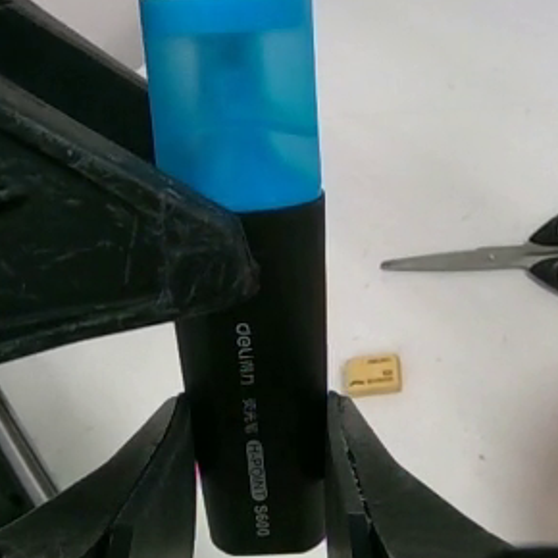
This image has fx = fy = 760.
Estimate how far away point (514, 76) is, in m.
0.55
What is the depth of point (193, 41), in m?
0.11
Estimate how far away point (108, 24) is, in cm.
66.8
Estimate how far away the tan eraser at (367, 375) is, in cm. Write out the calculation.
True size ~ 3.5 cm
Edge pixels: (343, 378), (400, 372)
Size in pixels = sqrt((400 - 343)**2 + (378 - 372)**2) = 57 px
Depth = focal length * true size / size in pixels = 760 * 3.5 / 57 = 46.7 cm
